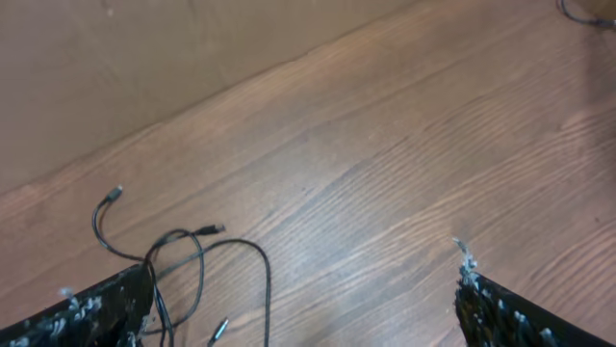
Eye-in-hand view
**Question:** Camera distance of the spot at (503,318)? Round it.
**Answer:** 7 cm

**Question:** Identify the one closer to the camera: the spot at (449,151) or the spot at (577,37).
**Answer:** The spot at (449,151)

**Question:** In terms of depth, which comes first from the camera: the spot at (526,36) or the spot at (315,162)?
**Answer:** The spot at (315,162)

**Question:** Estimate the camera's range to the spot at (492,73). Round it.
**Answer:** 60 cm

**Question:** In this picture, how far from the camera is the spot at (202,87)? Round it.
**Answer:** 57 cm

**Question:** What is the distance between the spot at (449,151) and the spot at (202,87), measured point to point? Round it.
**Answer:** 45 cm

